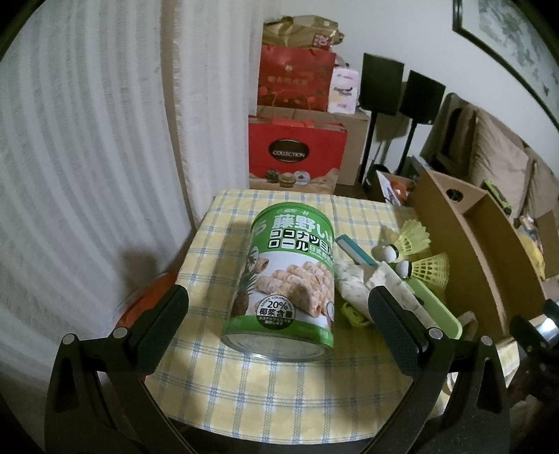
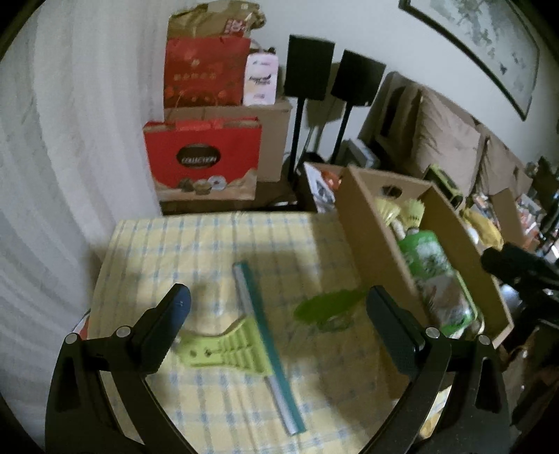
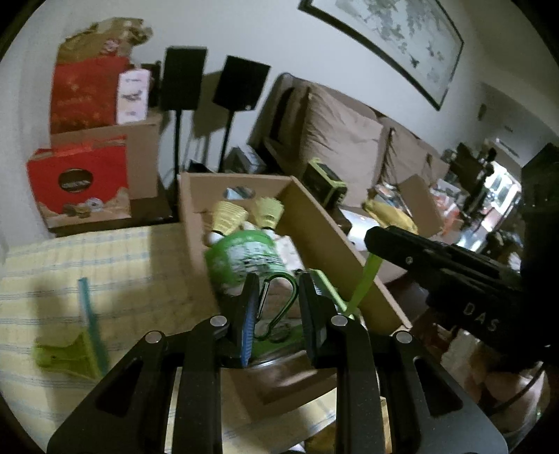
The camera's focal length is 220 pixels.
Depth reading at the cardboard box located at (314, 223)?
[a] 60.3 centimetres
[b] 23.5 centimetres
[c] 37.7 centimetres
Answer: [c] 37.7 centimetres
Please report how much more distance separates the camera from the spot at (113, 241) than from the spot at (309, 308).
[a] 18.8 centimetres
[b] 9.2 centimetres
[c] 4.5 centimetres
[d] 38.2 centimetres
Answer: [a] 18.8 centimetres
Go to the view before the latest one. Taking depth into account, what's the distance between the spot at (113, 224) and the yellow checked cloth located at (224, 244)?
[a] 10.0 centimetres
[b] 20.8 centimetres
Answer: [b] 20.8 centimetres
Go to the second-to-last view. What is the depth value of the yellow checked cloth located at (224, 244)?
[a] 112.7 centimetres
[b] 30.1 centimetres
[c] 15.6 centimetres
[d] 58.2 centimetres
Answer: [b] 30.1 centimetres
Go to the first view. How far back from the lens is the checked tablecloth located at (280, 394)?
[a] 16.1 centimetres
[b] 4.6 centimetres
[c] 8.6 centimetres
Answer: [a] 16.1 centimetres
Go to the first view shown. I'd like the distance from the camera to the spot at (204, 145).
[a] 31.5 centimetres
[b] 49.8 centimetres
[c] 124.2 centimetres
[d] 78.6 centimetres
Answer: [a] 31.5 centimetres
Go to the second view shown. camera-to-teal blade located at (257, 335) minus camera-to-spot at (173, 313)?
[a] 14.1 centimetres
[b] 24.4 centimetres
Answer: [a] 14.1 centimetres
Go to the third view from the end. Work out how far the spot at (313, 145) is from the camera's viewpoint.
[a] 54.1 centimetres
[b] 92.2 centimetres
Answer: [a] 54.1 centimetres
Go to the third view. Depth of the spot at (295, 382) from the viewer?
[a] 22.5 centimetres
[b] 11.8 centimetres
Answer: [a] 22.5 centimetres
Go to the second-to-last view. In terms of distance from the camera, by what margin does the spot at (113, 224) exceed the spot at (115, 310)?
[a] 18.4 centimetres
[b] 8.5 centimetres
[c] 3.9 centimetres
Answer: [b] 8.5 centimetres
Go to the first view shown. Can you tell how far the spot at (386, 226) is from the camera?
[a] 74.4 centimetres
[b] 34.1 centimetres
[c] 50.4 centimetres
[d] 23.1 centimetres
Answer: [b] 34.1 centimetres
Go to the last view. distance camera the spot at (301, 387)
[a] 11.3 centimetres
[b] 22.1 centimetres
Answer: [b] 22.1 centimetres
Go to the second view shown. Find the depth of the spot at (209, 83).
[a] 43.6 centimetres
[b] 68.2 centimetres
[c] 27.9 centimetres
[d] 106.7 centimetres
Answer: [a] 43.6 centimetres
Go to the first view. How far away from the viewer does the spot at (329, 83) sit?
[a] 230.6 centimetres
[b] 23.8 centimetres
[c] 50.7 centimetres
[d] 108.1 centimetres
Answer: [c] 50.7 centimetres
